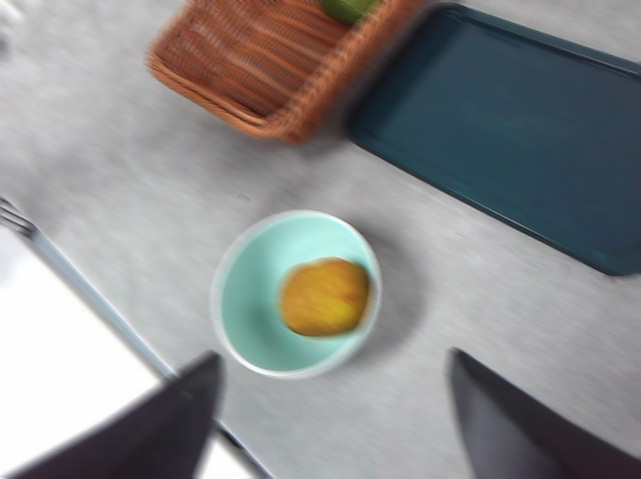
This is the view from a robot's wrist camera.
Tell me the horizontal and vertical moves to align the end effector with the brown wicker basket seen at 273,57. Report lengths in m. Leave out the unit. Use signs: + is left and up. +0.060, +0.081
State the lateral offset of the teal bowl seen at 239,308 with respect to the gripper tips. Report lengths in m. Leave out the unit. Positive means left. +0.071
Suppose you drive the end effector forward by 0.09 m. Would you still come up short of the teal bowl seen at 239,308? Yes.
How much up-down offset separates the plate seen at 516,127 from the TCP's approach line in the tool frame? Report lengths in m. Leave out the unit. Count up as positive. +0.027
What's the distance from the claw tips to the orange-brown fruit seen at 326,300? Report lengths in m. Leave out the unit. 0.203
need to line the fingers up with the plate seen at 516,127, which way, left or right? right
